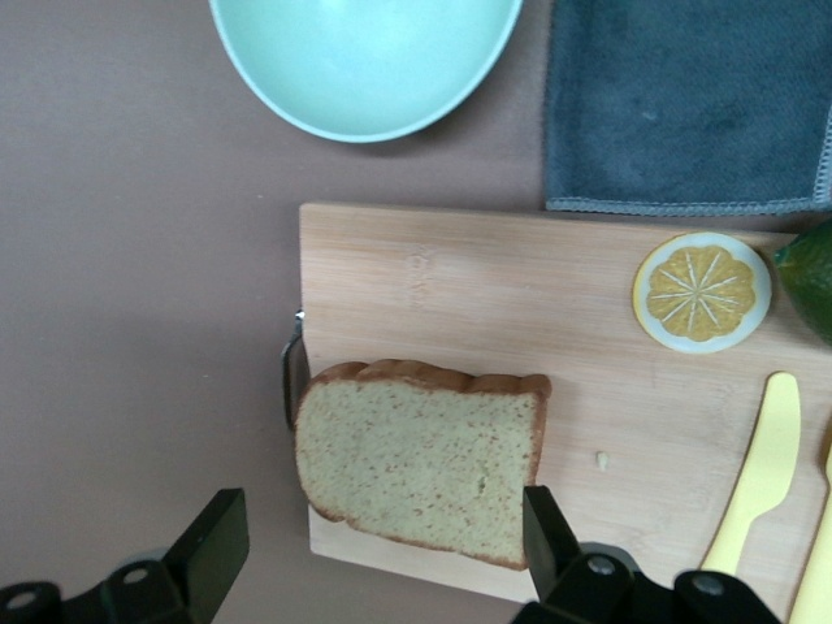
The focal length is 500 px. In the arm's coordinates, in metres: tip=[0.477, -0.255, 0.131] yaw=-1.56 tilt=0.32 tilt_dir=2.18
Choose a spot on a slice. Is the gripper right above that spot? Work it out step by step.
Slice: pixel (417, 451)
Going straight down, the gripper lands at: (455, 358)
Gap right in the picture ≈ -0.018 m
Gap up in the picture ≈ -0.051 m
Picture right, in the arm's axes = (cos(yaw), sin(yaw)) = (cos(-1.56), sin(-1.56)) = (0.011, -1.000)
Picture up, in the arm's axes = (-sin(yaw), cos(yaw)) = (1.000, 0.011)
Move = gap right * picture right + gap up * picture up = -0.018 * (0.011, -1.000) + (-0.051) * (1.000, 0.011) = (-0.051, 0.017) m
Target = tip + move = (0.477, -0.255) + (-0.051, 0.017) = (0.426, -0.238) m
Length of the move = sqrt((-0.051)^2 + 0.017^2) = 0.054 m
Lined up (within 0.02 m)? 0.054 >= 0.02, so no
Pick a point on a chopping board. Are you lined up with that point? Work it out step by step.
Chopping board: pixel (477, 293)
Going straight down, the gripper lands at: (455, 358)
Gap right in the picture ≈ 0.012 m
Gap up in the picture ≈ 0.039 m
Picture right, in the arm's axes = (cos(yaw), sin(yaw)) = (cos(-1.56), sin(-1.56)) = (0.011, -1.000)
Picture up, in the arm's axes = (-sin(yaw), cos(yaw)) = (1.000, 0.011)
Move = gap right * picture right + gap up * picture up = 0.012 * (0.011, -1.000) + 0.039 * (1.000, 0.011) = (0.039, -0.012) m
Target = tip + move = (0.477, -0.255) + (0.039, -0.012) = (0.516, -0.267) m
Length of the move = sqrt(0.039^2 + (-0.012)^2) = 0.041 m
Lined up (within 0.02 m)? 0.041 >= 0.02, so no
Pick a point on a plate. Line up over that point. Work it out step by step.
Plate: pixel (354, 70)
Going straight down, the gripper lands at: (455, 358)
Gap right in the picture ≈ -0.048 m
Gap up in the picture ≈ 0.148 m
Picture right, in the arm's axes = (cos(yaw), sin(yaw)) = (cos(-1.56), sin(-1.56)) = (0.011, -1.000)
Picture up, in the arm's axes = (-sin(yaw), cos(yaw)) = (1.000, 0.011)
Move = gap right * picture right + gap up * picture up = -0.048 * (0.011, -1.000) + 0.148 * (1.000, 0.011) = (0.147, 0.050) m
Target = tip + move = (0.477, -0.255) + (0.147, 0.050) = (0.624, -0.205) m
Length of the move = sqrt(0.147^2 + 0.050^2) = 0.155 m
Lined up before moving (within 0.02 m)? 0.155 >= 0.02, so no
